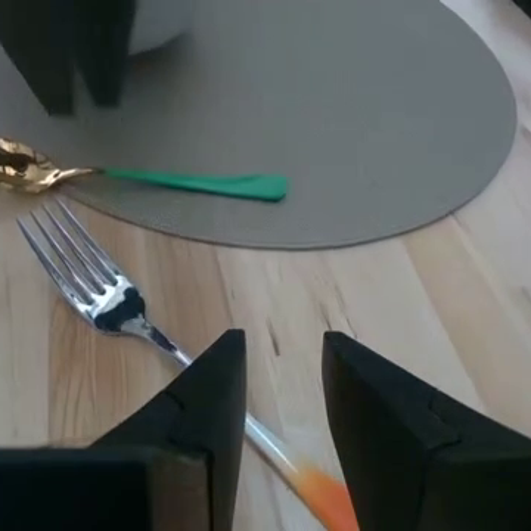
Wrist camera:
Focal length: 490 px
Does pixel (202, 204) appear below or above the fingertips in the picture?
Above
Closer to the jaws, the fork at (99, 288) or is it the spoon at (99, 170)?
The fork
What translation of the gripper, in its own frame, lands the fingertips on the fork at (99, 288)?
Left: 2.9 inches, down: 1.1 inches and forward: 4.0 inches
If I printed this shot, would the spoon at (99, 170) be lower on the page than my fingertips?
No
